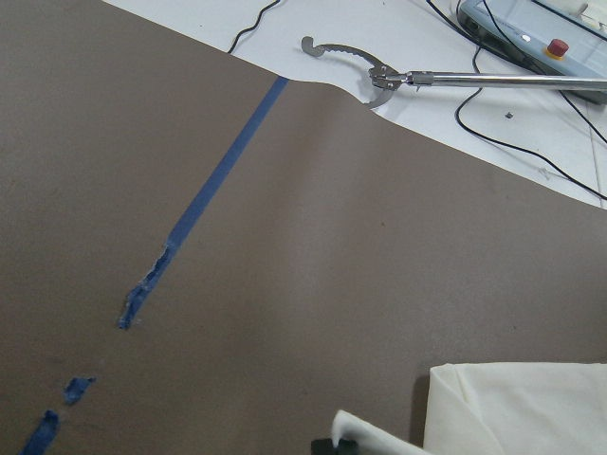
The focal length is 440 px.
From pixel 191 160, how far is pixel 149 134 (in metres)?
0.038

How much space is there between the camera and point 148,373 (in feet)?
0.733

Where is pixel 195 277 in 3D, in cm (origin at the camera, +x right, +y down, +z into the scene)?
(-6.4, 2.8, 26.1)

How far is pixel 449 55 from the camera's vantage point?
0.703m

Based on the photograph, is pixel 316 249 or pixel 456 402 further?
pixel 316 249

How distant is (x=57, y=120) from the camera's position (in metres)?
0.305

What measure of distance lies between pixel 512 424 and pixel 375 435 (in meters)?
0.124

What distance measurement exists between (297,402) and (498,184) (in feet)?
0.845

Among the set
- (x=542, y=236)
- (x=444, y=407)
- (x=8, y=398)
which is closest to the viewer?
(x=8, y=398)

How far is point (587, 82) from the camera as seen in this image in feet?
2.114

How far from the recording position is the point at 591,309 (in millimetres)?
319

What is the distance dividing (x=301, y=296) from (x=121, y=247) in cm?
11.0

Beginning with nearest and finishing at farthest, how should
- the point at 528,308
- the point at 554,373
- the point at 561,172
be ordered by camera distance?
the point at 554,373 → the point at 528,308 → the point at 561,172

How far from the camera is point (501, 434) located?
24.8 centimetres

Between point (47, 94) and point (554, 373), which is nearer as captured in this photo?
point (554, 373)

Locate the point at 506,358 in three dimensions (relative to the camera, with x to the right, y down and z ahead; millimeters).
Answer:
(128, 81, 278)

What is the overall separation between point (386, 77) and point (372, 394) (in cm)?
45.6

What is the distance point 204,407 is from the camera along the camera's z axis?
0.221 metres

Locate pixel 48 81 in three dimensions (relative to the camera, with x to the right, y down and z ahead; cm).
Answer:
(-18.8, -10.9, 32.4)

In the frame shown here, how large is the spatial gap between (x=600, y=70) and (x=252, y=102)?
2.115 ft

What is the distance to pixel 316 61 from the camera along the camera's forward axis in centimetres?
60.7

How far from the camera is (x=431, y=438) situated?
23.7cm
